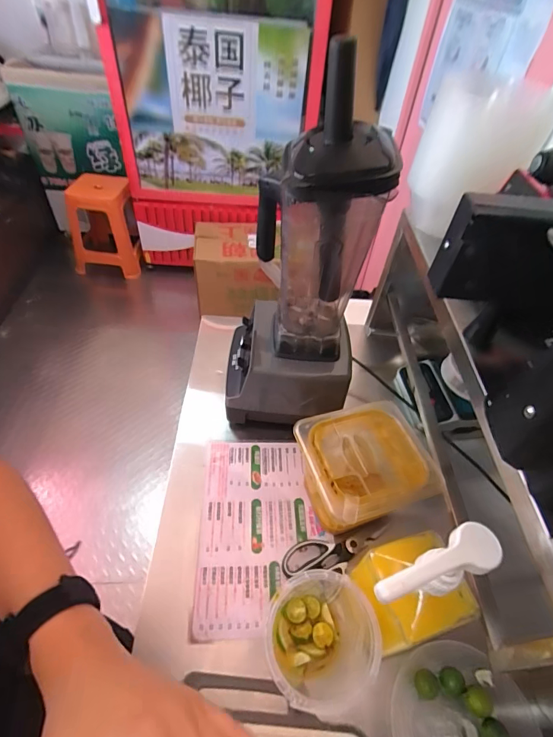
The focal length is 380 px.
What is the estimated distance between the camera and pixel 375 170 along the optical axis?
41.4 centimetres

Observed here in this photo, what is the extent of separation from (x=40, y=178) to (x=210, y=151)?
1025 mm

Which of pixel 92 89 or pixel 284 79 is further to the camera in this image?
pixel 92 89

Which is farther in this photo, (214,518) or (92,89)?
(92,89)

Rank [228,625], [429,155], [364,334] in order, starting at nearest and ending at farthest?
[228,625]
[429,155]
[364,334]

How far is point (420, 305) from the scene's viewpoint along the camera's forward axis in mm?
858

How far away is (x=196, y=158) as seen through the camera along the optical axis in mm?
1851

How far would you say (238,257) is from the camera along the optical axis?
1793 mm

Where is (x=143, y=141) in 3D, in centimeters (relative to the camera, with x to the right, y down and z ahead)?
(-61.7, -105.1, 178.2)

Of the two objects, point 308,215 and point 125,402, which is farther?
point 125,402

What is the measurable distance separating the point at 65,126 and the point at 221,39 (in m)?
1.014

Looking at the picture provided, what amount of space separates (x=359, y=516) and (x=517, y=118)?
61.3 centimetres

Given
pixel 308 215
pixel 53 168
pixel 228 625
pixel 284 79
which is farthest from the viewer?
pixel 53 168

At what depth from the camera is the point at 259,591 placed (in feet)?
1.793

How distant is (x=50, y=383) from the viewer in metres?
1.771

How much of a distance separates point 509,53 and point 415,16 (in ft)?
2.669

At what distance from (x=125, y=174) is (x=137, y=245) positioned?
1.207 ft

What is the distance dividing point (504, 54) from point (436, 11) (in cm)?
49.9

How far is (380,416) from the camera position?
58.3cm

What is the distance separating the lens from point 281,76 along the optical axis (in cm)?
152.0

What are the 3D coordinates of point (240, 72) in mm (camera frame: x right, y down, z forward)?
(-152, -1238, 1607)

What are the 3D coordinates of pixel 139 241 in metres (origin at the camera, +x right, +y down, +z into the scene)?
(-0.773, -0.716, 2.165)

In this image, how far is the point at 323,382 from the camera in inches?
25.08
